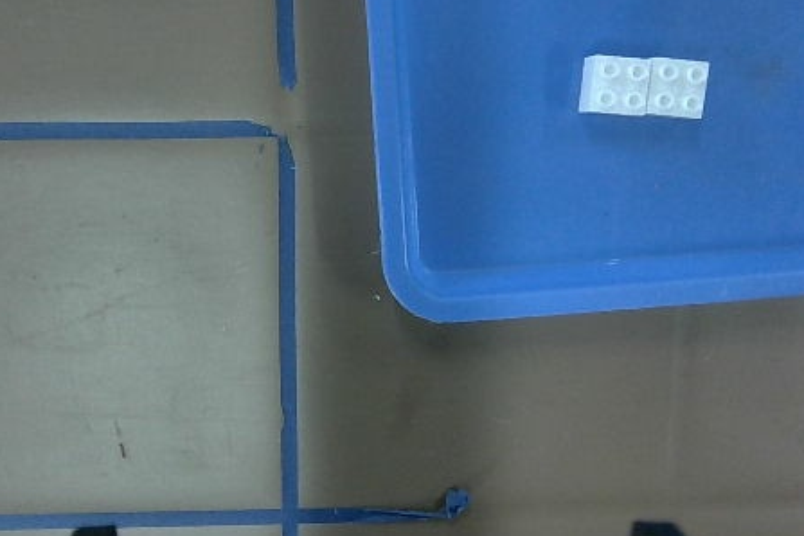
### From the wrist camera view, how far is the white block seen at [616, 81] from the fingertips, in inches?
14.7 in.

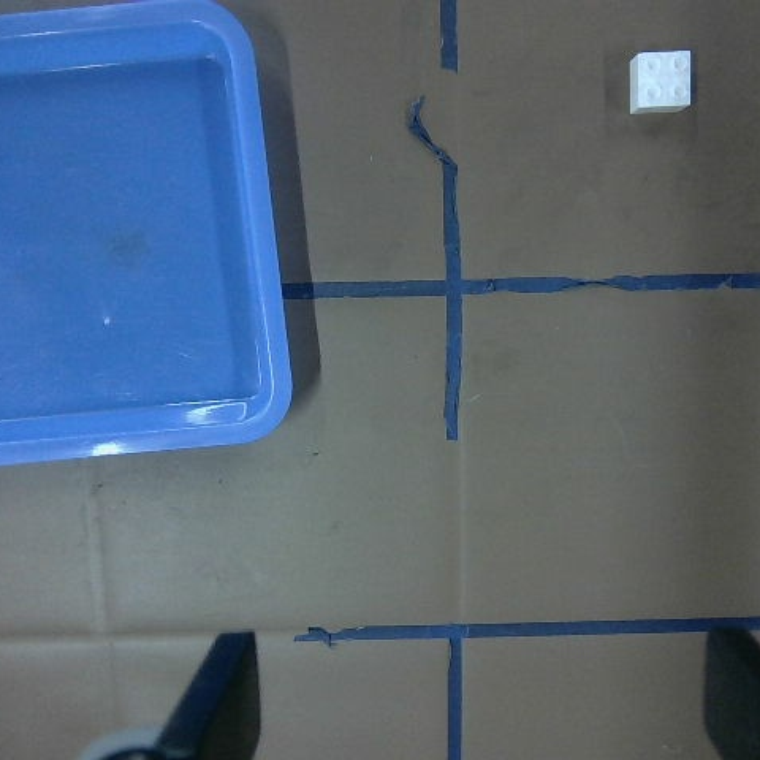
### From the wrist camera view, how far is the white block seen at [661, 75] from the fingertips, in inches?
15.3 in.

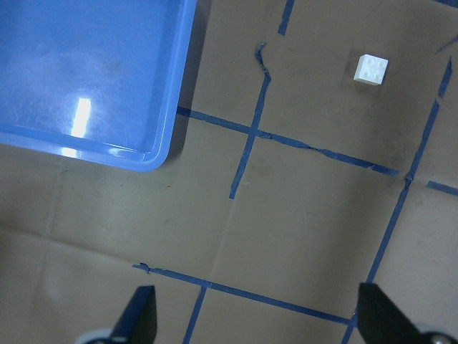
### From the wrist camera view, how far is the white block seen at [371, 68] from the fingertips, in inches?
14.8 in.

